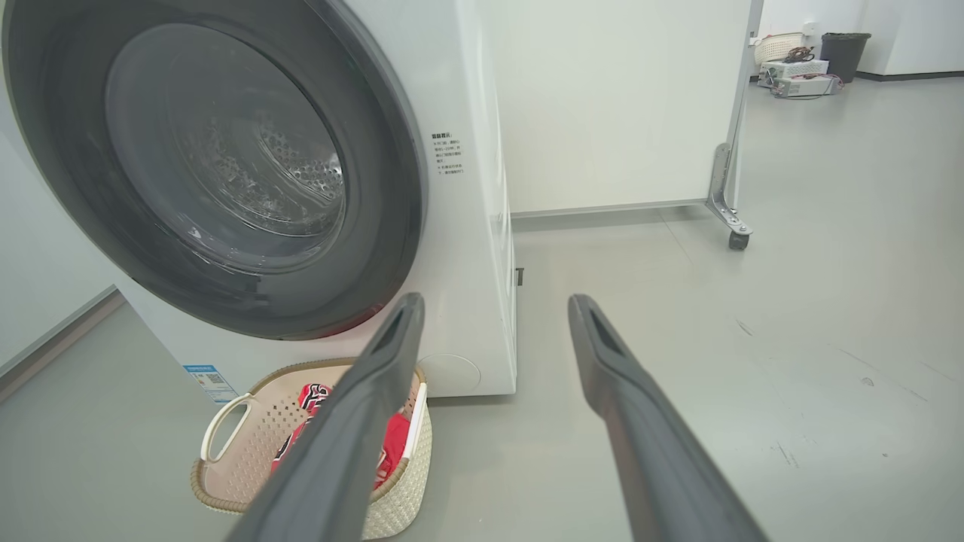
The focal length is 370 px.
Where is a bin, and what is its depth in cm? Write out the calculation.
Location: (843, 45)
Endpoints: (821, 44), (859, 60)
Apparent span = √((859 − 821)² + (60 − 44)²) = 41 px
Real span ≈ 21.8 cm
Distance = focal length × real span ÷ apparent span = 370 × 21.8 ÷ 41 = 196.7 cm
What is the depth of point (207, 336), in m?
0.563
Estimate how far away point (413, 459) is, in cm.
43.4
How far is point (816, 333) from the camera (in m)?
0.636
